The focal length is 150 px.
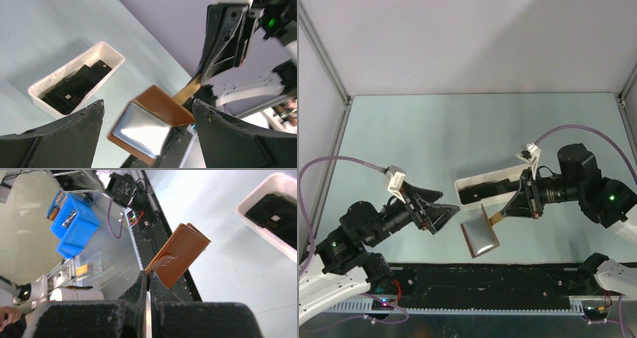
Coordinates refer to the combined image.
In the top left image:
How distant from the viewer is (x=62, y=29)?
0.500 metres

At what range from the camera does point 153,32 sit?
0.868m

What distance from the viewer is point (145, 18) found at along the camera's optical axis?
86.3 centimetres

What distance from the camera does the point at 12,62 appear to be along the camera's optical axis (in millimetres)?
360

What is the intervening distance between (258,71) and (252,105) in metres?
0.181

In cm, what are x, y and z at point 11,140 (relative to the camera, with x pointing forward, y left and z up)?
(5.0, 4.6, -1.9)

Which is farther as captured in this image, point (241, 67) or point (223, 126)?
point (241, 67)

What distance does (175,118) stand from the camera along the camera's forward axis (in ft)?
0.889

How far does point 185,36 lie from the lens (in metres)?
0.791

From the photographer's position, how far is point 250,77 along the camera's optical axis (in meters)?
0.709

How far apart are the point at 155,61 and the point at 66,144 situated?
2.079 feet

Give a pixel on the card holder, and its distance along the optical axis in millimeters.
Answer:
(164,109), 263 millimeters

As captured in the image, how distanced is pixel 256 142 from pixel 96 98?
0.419 metres

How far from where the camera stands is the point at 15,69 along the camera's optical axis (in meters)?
0.356

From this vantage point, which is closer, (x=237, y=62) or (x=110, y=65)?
(x=237, y=62)

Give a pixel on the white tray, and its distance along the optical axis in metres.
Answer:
(105, 48), 0.491 metres

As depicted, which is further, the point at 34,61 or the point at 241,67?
the point at 241,67

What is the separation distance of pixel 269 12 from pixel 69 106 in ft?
1.474

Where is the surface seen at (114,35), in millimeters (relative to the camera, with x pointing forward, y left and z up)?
(637, 148, 207)
